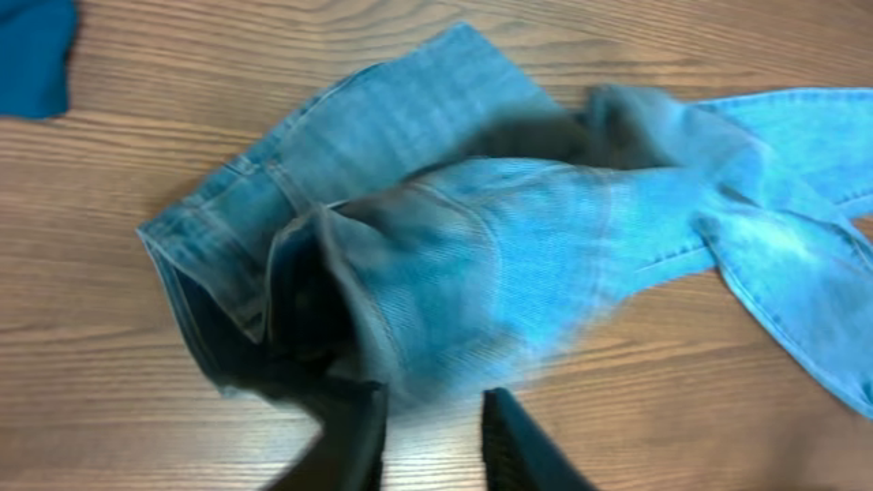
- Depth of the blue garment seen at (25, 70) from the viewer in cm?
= 28.7
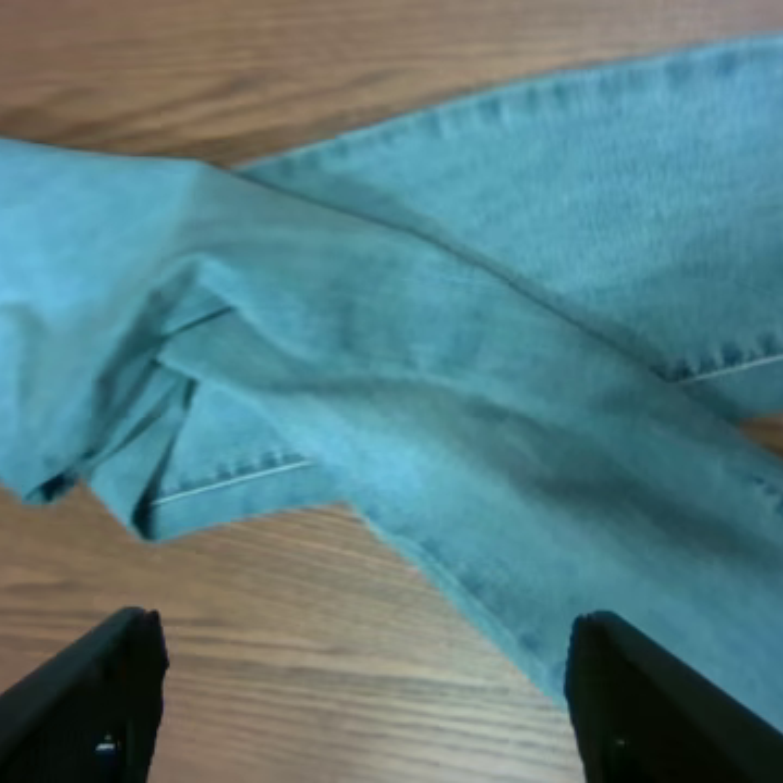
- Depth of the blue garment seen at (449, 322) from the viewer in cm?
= 31.8
